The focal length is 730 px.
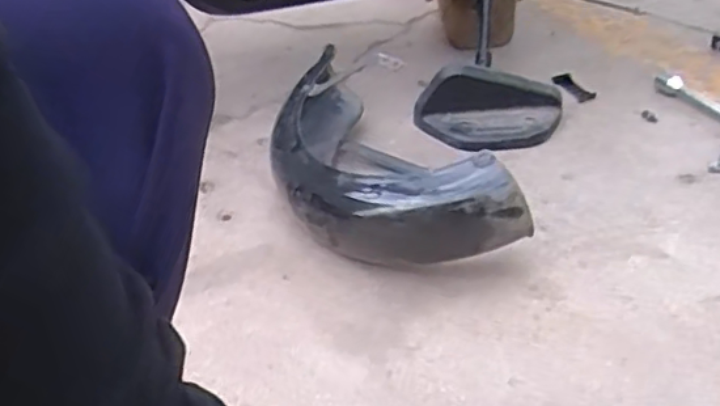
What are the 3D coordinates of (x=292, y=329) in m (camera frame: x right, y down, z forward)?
(-0.067, 0.126, 0.743)

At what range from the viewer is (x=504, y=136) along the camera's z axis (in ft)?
3.217

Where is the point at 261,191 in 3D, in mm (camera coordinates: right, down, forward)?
(-123, -14, 923)

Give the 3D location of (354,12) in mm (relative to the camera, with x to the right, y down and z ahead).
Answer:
(-10, -343, 1311)

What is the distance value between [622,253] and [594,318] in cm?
10.2

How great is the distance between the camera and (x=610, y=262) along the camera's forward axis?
0.775 meters

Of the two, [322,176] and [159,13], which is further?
[322,176]

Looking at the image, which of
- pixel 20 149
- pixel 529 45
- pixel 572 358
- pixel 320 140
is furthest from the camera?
pixel 529 45

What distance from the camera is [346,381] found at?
2.248ft

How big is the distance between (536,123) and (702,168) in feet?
0.717

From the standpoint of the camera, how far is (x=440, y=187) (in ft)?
2.402

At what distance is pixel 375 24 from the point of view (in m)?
1.320

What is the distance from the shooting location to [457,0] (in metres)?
1.186

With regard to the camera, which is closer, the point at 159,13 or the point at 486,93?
the point at 159,13

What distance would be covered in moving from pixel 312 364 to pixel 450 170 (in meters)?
0.231

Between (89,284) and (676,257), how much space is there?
2.250 ft

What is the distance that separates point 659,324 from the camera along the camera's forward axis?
708 millimetres

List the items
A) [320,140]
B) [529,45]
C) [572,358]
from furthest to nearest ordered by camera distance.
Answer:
[529,45] → [320,140] → [572,358]

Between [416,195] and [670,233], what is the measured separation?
29.8 centimetres

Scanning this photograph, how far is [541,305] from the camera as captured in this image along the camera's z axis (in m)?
0.736

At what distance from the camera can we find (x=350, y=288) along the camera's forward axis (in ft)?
2.580

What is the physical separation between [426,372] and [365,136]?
0.426 meters

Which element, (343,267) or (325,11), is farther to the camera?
(325,11)
